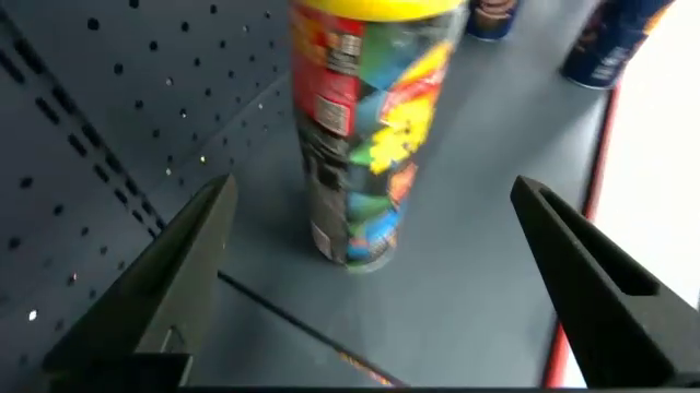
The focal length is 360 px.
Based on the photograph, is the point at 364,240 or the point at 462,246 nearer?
the point at 364,240

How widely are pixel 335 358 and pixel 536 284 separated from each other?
0.529 feet

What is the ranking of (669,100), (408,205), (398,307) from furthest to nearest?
(669,100), (408,205), (398,307)

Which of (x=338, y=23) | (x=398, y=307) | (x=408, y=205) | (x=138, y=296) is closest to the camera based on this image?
(x=138, y=296)

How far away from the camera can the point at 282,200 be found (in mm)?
319

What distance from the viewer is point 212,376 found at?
0.780 feet

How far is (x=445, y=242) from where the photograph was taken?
11.70 inches

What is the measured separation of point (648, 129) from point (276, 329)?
1.440 ft

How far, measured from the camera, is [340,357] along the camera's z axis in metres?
0.246

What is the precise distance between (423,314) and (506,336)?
5.8 cm

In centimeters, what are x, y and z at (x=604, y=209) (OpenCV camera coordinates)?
(23.4, 0.3, 32.7)

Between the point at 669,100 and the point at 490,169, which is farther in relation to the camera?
the point at 669,100

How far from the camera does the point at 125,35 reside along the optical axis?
204 millimetres

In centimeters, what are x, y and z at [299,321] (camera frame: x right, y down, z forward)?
(-3.4, 8.3, 26.0)

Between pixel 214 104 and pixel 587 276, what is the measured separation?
271 millimetres

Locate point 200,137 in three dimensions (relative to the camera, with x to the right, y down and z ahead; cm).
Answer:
(-11.4, -5.3, 28.3)

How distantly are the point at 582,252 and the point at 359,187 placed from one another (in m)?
0.120

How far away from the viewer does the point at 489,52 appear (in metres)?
0.465

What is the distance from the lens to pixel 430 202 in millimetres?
321

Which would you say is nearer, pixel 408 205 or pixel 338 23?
pixel 338 23

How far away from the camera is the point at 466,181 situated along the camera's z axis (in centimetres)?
33.6

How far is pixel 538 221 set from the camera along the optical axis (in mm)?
110

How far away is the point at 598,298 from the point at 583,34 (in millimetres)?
436
